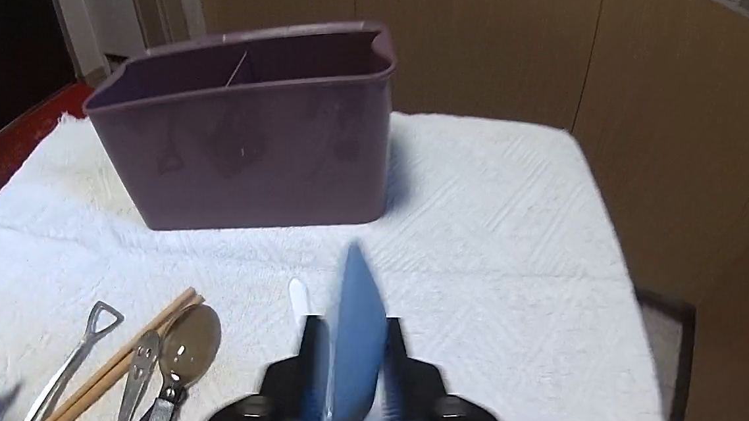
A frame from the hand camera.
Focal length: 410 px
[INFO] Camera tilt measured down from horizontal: 44 deg
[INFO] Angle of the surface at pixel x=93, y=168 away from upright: 90 deg
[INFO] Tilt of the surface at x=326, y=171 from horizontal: 90 deg
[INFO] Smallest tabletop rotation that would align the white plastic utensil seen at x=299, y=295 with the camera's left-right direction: 75 deg
